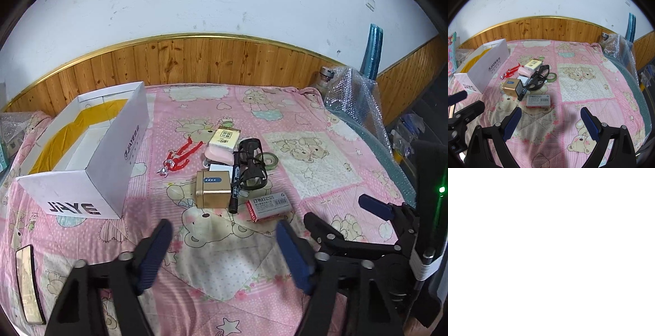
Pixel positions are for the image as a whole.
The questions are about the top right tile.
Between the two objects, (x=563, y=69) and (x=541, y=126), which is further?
(x=563, y=69)

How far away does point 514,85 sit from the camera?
0.729 feet

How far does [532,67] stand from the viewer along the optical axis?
324 millimetres

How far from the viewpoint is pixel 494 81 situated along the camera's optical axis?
0.968 feet

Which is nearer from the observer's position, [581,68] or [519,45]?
[581,68]

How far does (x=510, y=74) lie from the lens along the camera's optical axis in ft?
1.05

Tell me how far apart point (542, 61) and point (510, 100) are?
0.22 meters

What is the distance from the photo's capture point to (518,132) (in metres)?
0.18

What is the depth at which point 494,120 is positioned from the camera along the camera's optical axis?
190 millimetres

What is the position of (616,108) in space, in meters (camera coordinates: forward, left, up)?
(0.221, -0.255, -0.088)

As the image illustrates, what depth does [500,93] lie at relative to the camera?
10.21 inches

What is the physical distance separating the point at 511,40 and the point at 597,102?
2.470 ft

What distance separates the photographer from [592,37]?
0.53 m

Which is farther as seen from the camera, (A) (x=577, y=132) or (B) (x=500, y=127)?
(A) (x=577, y=132)

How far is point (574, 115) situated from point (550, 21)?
0.63 metres

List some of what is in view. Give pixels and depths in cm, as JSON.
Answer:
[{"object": "pink case", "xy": [524, 72], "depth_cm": 29.1}, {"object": "white open box", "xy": [485, 67], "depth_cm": 25.1}, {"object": "green tape roll", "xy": [551, 77], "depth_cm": 31.6}, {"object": "gold tin", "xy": [511, 87], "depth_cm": 21.7}, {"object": "black marker", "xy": [524, 90], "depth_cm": 25.4}, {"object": "cream box", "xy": [532, 64], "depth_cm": 33.8}]

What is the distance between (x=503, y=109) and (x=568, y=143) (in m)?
0.22

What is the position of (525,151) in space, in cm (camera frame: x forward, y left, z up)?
(14.3, 6.3, -16.4)
